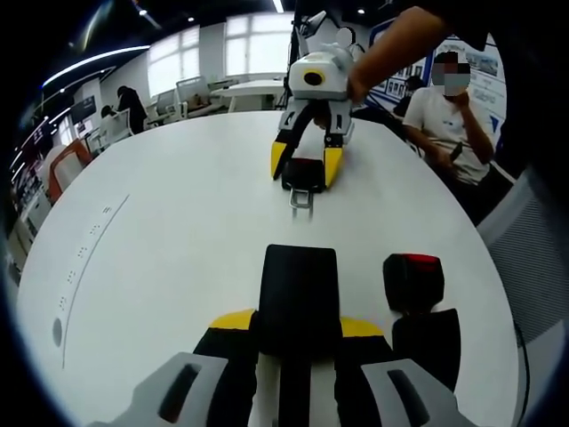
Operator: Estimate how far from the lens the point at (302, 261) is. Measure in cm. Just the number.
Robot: 11.4
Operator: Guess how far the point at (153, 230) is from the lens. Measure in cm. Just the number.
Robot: 17.2
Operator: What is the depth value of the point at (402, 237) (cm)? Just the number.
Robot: 18.0
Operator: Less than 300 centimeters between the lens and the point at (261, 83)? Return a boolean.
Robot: true
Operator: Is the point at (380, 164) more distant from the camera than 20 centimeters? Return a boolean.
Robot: true
